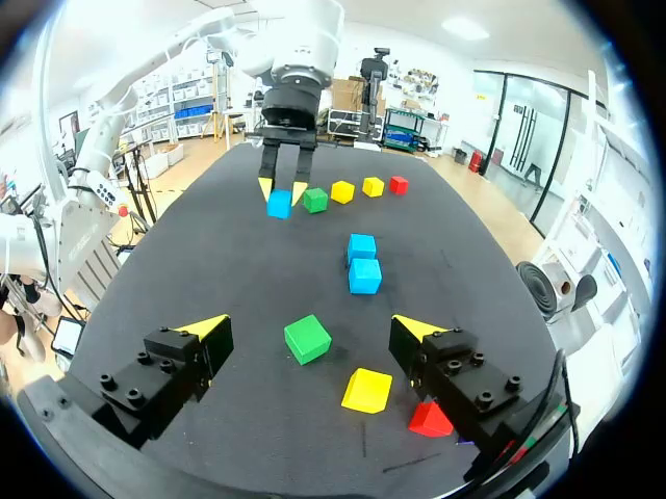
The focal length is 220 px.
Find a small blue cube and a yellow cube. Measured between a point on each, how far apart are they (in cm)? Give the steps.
Small blue cube: pixel (364, 270), depth ≈ 23.6 cm
Yellow cube: pixel (366, 395), depth ≈ 13.1 cm
Gap in the image plane ≈ 8.4 cm
Depth gap = 23.6 - 13.1 = 10.5 cm
Total distance = √(gap in the image plane² + depth gap²) = √(8.4² + 10.5²) = 13.4 cm
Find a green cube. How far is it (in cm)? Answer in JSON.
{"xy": [306, 337], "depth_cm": 17.0}
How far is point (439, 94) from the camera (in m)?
3.40
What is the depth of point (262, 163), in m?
0.30
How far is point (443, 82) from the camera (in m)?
3.20
